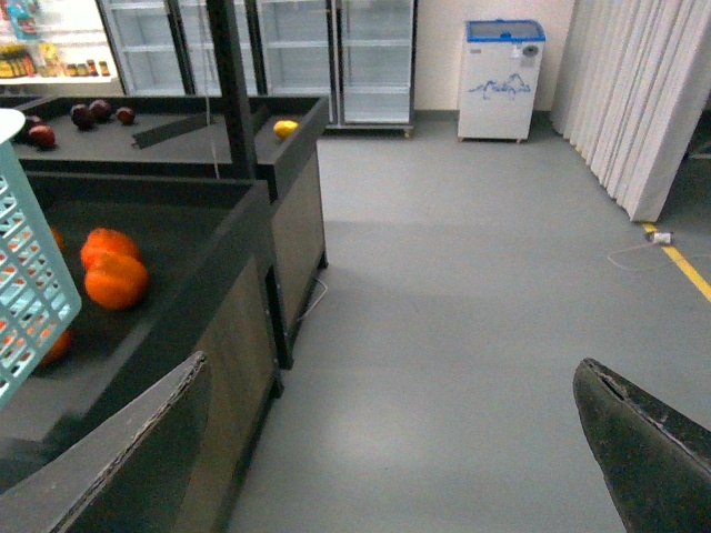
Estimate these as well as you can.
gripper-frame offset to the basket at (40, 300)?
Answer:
left by 28.8 cm; down by 14.6 cm; forward by 24.6 cm
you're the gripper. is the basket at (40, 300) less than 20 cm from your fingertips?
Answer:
nope
